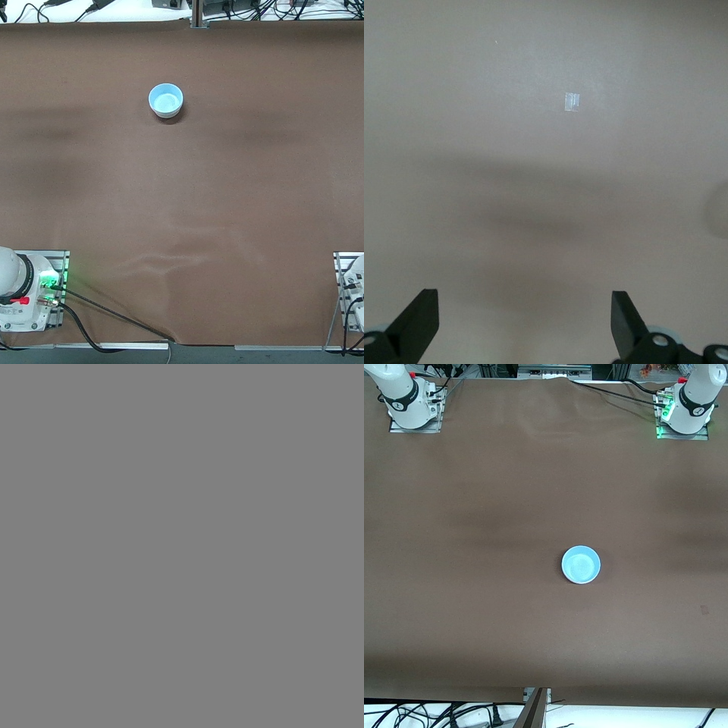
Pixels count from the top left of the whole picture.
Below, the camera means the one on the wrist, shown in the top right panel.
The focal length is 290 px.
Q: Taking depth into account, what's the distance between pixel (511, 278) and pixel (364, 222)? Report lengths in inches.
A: 12.2 in
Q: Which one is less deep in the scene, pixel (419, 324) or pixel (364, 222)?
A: pixel (419, 324)
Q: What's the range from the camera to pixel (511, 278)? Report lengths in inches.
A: 23.2 in
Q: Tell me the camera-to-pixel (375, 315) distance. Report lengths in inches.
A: 24.0 in
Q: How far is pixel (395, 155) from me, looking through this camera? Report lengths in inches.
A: 21.3 in
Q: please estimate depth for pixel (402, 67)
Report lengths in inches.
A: 20.0 in
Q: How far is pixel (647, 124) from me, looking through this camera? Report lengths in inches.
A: 20.7 in
